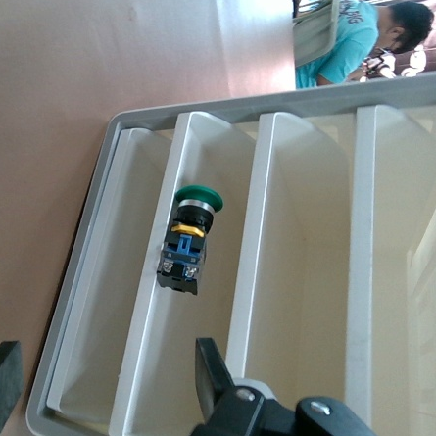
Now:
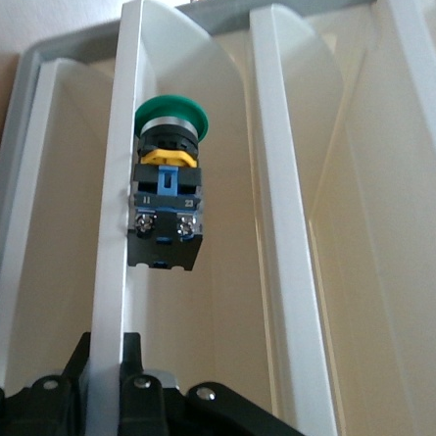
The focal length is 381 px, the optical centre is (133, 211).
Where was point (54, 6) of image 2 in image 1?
[137, 74]
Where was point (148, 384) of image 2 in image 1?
on the gripper
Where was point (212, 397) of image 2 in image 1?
on the gripper
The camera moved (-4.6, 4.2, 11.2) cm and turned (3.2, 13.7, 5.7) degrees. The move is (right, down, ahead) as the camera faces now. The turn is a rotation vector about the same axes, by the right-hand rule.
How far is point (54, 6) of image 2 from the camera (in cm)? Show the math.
Match in image 1: (137, 74)
Lens distortion: small
With the camera's turn undone = (137, 74) rotated by (-3.2, -13.7, -5.7) degrees = (32, 99)
Parallax in y = 99 - 6 = 93 px
Pixels from centre = 99 - 211 = -112 px
Depth = (focal length * move down - pixels from centre * move ahead) / parallax = (381 * 4.2 - (-112) * 11.2) / 93 = (1600.2 - (-1254.4)) / 93 = 2854.6 / 93 = 30.7 cm
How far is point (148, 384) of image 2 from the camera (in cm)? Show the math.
Match in image 1: it moves with the camera, so can't triangulate
Estimated depth ~ 11.5 cm
